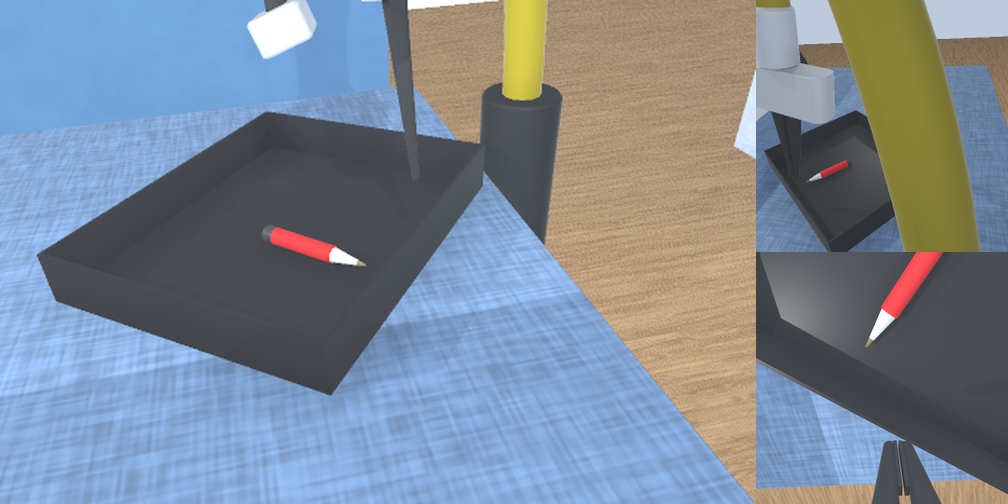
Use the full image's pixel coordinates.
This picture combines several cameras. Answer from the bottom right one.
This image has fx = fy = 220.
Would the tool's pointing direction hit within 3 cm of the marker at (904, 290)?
Nope

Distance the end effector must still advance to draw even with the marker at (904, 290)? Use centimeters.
About 4.3 cm

